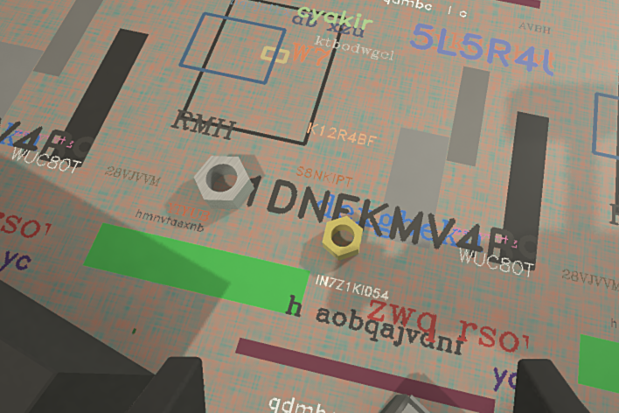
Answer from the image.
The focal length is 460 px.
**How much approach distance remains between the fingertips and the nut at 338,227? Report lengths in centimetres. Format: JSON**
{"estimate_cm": 12.5}

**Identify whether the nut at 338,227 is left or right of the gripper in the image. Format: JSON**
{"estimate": "left"}

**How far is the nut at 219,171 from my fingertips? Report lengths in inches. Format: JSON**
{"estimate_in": 6.6}

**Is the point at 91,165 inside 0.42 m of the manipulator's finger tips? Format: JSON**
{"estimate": true}

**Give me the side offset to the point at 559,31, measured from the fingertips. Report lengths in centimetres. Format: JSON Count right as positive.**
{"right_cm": 13.2}

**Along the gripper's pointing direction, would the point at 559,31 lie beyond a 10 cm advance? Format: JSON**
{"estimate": true}

